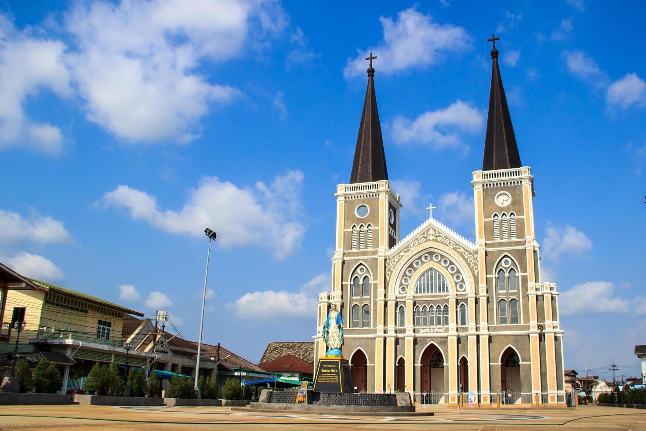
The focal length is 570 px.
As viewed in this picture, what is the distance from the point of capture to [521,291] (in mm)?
46969

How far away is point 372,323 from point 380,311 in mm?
1260

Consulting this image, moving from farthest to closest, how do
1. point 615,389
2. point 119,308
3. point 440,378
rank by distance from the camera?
point 615,389, point 440,378, point 119,308

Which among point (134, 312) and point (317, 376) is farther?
point (134, 312)

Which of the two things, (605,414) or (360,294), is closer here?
(605,414)

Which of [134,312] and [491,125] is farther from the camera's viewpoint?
[491,125]

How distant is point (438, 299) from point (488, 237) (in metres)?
6.88

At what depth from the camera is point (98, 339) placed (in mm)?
38250

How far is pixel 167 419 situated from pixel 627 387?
61.9 m

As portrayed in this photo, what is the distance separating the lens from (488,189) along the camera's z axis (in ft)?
167

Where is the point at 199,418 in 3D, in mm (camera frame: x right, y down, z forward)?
(-3206, 5275, 14883)

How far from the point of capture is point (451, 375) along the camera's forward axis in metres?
46.3

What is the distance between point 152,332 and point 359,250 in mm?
19754

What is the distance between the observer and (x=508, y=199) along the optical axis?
50031mm

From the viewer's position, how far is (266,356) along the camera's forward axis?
231ft

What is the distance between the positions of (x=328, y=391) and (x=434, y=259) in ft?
84.2

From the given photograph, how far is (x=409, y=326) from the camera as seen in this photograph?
160 ft

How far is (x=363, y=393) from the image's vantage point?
25656 millimetres

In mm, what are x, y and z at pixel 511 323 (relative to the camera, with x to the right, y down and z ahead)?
(15379, 8790, 46625)

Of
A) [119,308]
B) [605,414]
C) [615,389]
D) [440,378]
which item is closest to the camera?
[605,414]

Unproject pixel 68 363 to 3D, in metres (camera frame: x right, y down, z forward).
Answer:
(-15.31, 8.86, 34.41)

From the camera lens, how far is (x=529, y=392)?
44250 millimetres

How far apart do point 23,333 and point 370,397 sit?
22710 mm
